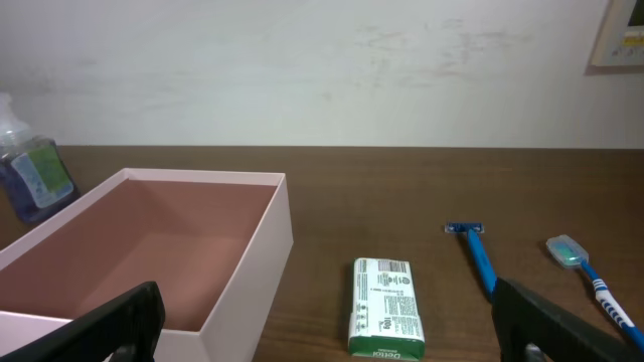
Question: Okay, how far behind the small green-and-white box at (385, 307) does the blue razor at (474, 250) sit? Report lengths in cm.
Answer: 7.7 cm

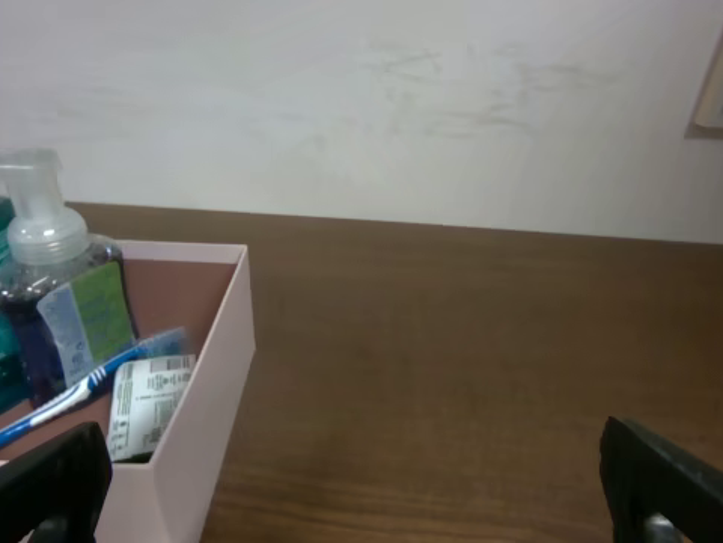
Question: Okay, how far behind the surface at (253, 417) does the surface at (11, 80) sit? Report lengths in cm.
Answer: 24.0 cm

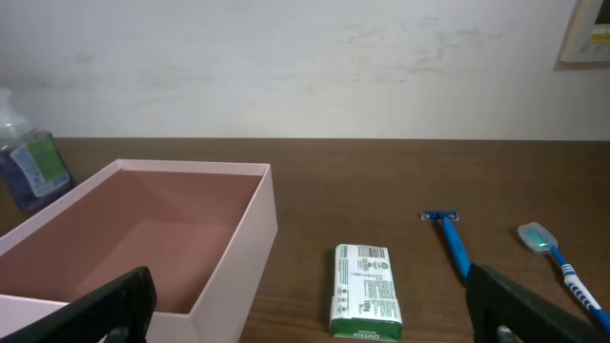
Question: Okay, how far behind the surface at (151, 236) does the surface at (131, 98) sit? Report lengths in cm.
Answer: 25.8 cm

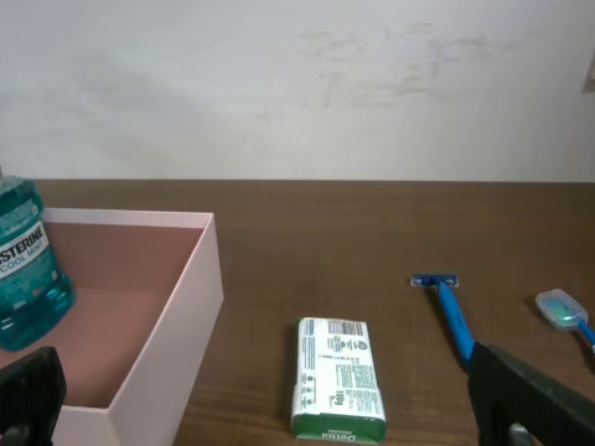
Question: Okay, how far behind the mouthwash at (3, 268) does the surface at (295, 107) sit? Report lengths in cm.
Answer: 30.0 cm

